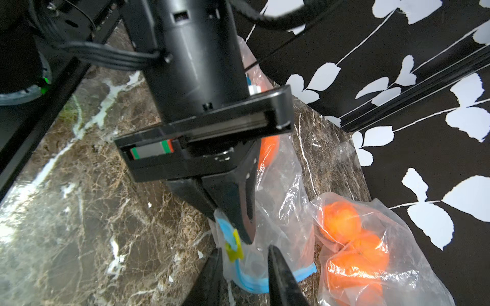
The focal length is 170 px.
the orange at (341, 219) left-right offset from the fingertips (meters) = right by 0.164
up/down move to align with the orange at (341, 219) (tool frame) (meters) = down by 0.129
